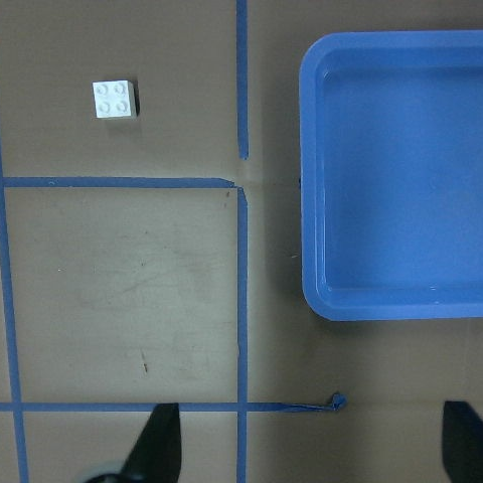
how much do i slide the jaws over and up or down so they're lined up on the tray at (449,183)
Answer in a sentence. In its own frame, the gripper should go toward the tray by 0.156 m right and 0.082 m up.
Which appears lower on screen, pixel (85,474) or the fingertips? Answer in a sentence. Pixel (85,474) is lower in the camera image.
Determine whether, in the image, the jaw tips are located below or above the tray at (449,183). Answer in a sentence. In the image, the jaw tips are below the tray at (449,183).
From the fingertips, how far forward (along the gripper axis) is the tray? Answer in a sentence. The tray lies ahead of the gripper tips, along the gripper axis, by 0.319 m.
